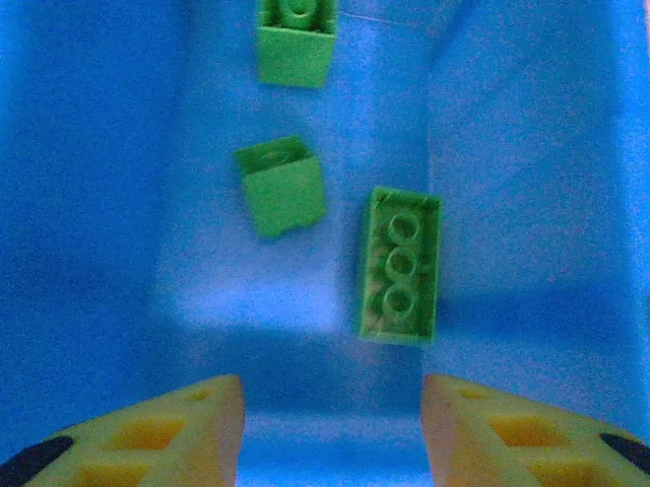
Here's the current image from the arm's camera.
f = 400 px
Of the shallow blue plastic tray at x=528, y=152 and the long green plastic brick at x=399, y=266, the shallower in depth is the shallow blue plastic tray.
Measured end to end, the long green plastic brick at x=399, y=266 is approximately 6.4 cm.
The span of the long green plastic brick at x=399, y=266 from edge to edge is 3.3 cm.
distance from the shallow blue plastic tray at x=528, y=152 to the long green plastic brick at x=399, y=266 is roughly 7.0 cm
